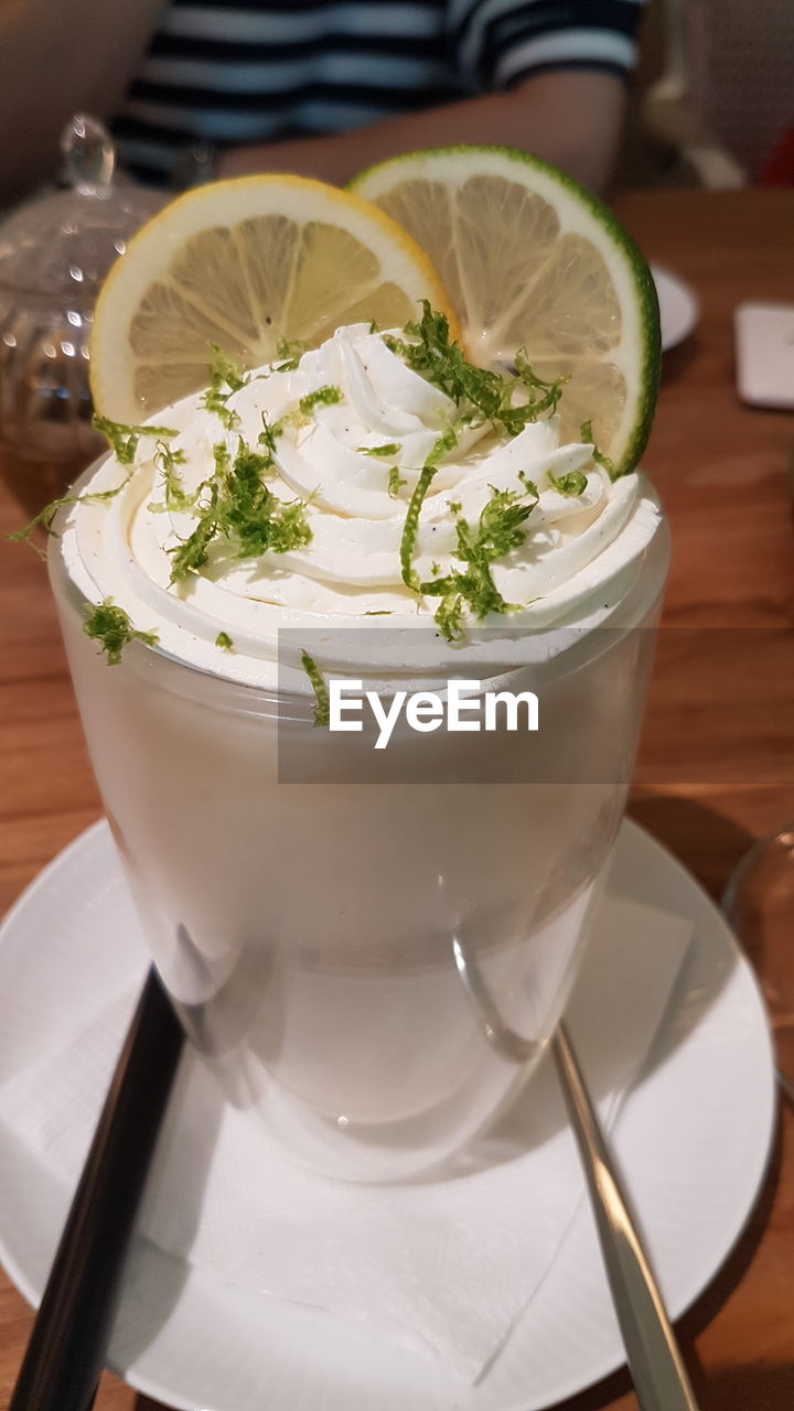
- required jaw opening for the white drink: 8.1 cm
- the whipped cream swirl maximum length: 8.1 cm
